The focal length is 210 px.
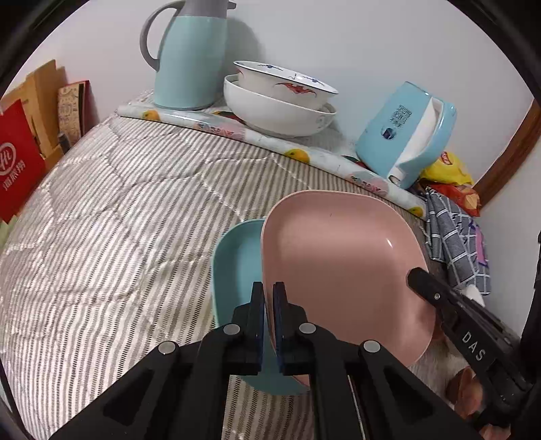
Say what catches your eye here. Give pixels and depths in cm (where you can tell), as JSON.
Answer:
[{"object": "red bag", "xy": [17, 162]}, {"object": "light blue thermos jug", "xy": [189, 54]}, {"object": "pink squarish plate", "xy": [338, 267], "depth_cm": 16.0}, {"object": "light blue plate", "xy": [237, 271], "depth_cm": 16.1}]

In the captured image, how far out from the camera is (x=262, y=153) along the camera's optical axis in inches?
11.29

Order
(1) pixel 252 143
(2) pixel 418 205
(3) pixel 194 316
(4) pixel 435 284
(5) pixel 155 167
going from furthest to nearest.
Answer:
(2) pixel 418 205
(1) pixel 252 143
(5) pixel 155 167
(3) pixel 194 316
(4) pixel 435 284

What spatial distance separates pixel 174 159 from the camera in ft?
0.781

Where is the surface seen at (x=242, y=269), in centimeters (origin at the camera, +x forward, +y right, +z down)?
(16.5, -2.0, 2.8)

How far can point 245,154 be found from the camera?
0.277m

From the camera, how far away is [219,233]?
0.202 meters

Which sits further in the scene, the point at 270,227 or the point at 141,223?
the point at 141,223

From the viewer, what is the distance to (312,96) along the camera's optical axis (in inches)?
9.39

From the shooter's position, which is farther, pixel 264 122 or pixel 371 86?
pixel 371 86

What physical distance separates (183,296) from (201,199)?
107 millimetres

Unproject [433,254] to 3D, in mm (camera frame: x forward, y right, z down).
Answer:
(274, 288, 34)

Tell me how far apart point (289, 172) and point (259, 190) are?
63 mm

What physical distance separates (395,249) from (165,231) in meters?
0.219

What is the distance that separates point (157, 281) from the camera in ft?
0.526

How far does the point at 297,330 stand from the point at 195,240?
0.473 ft

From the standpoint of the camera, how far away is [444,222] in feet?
0.859

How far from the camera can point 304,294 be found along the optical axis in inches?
5.60
